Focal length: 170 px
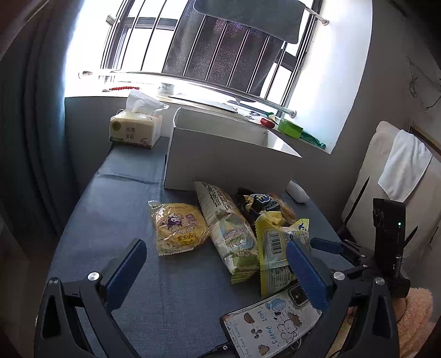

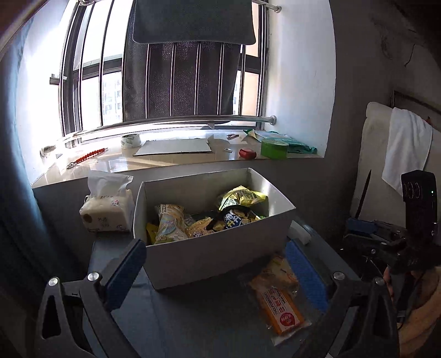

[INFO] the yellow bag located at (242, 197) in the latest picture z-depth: 39.0 cm
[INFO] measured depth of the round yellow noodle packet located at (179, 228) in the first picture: 21.9 cm
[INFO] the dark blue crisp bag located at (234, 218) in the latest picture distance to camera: 31.3 cm
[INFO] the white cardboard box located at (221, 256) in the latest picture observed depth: 26.5 cm
